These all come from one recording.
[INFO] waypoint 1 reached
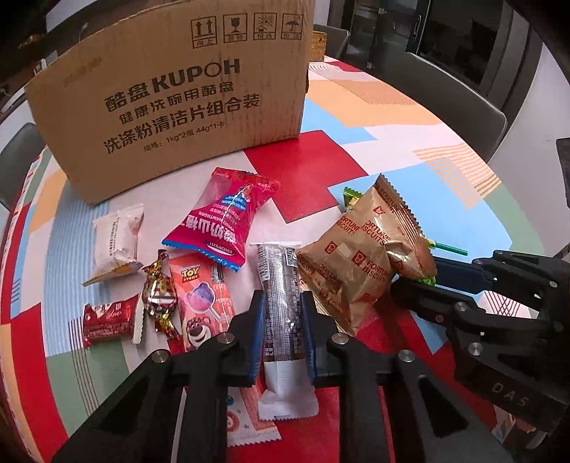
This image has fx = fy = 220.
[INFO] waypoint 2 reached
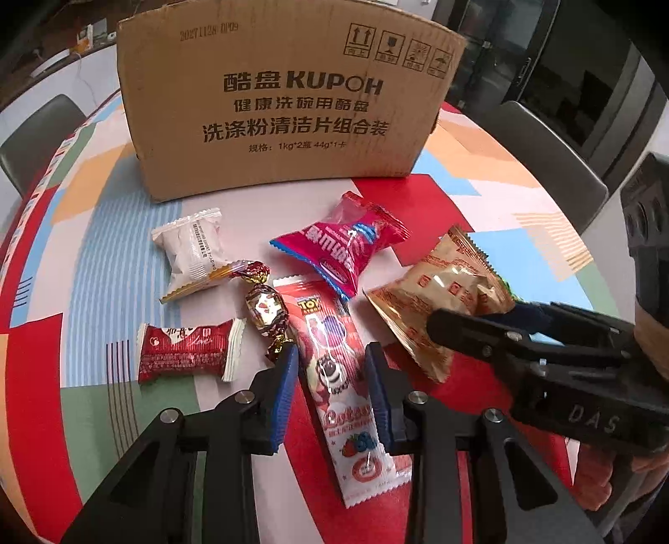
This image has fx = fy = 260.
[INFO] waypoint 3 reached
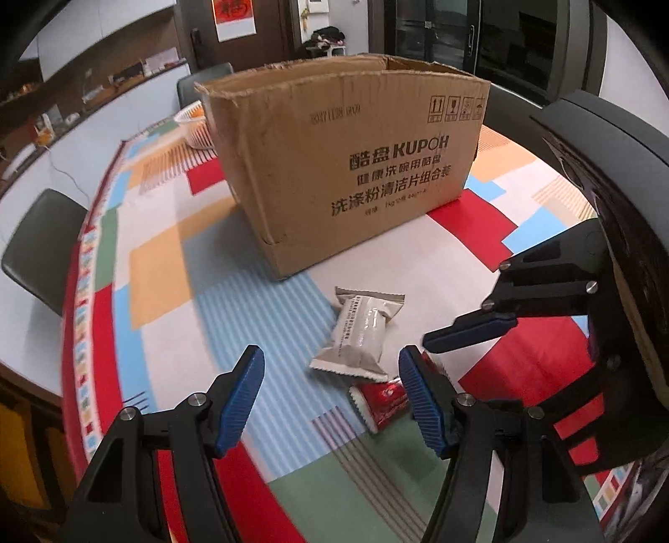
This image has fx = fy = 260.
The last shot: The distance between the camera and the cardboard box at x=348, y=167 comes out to 15.7cm.
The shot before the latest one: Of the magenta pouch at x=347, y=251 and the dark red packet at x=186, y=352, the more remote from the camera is the magenta pouch.
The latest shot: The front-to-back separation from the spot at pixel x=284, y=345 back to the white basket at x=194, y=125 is 16.3cm.
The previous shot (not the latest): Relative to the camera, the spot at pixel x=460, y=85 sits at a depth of 116.3cm.
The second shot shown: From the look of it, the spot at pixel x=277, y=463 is 9.9cm from the camera.
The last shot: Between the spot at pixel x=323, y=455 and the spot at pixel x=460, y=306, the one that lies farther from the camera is the spot at pixel x=460, y=306.
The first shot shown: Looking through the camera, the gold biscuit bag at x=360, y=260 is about 10.8cm away.
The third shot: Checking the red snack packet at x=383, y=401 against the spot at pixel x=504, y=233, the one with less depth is the red snack packet at x=383, y=401.
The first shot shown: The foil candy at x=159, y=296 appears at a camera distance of 10.9cm.
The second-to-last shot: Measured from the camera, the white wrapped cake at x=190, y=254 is 12.1cm away.
